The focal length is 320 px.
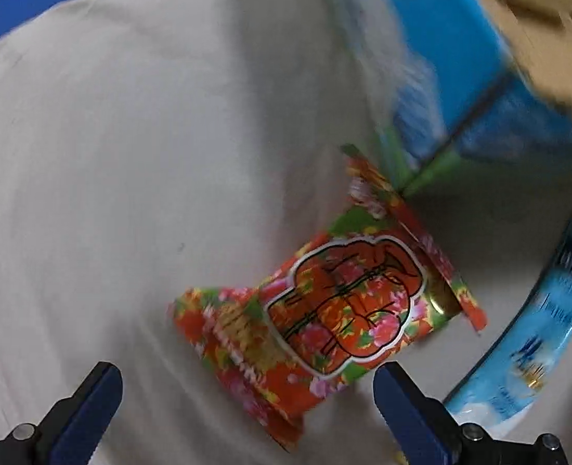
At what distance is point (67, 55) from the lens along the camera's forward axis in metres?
0.19

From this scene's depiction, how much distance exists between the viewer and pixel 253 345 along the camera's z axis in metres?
0.14

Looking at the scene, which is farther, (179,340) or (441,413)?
(179,340)

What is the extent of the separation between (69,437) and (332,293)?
0.374ft

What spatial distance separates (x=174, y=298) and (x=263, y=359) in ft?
0.19

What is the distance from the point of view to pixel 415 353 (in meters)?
0.14

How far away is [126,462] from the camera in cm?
15.3

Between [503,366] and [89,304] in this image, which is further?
[89,304]

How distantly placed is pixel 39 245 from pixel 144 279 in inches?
3.78

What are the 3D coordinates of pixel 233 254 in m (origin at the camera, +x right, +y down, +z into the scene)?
(-0.026, 0.011, 0.158)

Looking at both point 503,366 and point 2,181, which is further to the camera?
point 2,181

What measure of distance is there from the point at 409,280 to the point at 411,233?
0.068ft

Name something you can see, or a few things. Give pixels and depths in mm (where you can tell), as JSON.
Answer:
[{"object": "light-blue packet", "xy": [556, 330]}, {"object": "red floral snack packet", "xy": [326, 309], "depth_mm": 136}]

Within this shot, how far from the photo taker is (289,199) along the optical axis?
158 millimetres

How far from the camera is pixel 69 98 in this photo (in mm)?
186

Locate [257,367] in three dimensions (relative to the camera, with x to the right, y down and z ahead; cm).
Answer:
(-1.2, 6.2, 13.8)

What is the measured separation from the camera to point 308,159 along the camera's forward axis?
16.0 cm

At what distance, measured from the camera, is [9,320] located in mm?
174
